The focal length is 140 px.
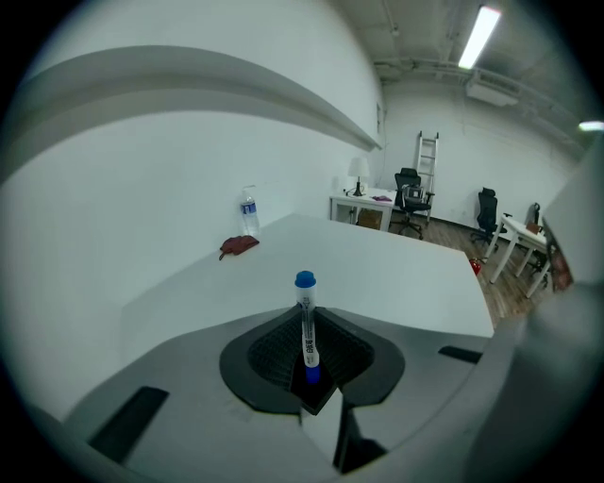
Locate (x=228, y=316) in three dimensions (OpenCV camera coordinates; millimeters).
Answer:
(-176, 179, 289)

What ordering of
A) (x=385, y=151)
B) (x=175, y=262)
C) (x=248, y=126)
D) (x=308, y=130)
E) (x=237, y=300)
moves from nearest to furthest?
1. (x=237, y=300)
2. (x=175, y=262)
3. (x=248, y=126)
4. (x=308, y=130)
5. (x=385, y=151)

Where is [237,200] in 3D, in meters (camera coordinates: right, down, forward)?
(-0.283, -0.173, 0.561)

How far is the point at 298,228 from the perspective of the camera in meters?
0.69

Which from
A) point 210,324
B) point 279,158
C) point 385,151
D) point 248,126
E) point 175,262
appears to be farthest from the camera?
point 385,151

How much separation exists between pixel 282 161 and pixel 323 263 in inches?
23.06

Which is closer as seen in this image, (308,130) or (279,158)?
(279,158)

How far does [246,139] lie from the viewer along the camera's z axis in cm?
49.7

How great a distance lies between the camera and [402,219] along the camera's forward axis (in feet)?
7.77

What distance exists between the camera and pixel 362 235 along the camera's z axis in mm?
606

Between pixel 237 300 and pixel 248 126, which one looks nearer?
pixel 237 300

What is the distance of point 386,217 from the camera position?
1.05 metres

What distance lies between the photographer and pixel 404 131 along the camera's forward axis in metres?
2.02

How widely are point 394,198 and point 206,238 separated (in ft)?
4.66

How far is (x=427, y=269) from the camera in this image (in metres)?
0.38

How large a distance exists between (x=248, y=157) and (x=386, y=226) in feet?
3.61

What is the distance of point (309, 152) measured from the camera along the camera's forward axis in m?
0.85

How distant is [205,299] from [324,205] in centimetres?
109.2

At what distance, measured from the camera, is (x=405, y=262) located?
426 mm

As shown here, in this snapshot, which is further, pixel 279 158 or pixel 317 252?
pixel 279 158

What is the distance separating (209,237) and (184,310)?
0.977 feet

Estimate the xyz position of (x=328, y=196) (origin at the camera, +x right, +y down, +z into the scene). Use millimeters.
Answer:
(229, -401, 1241)

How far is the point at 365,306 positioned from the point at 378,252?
0.25 meters
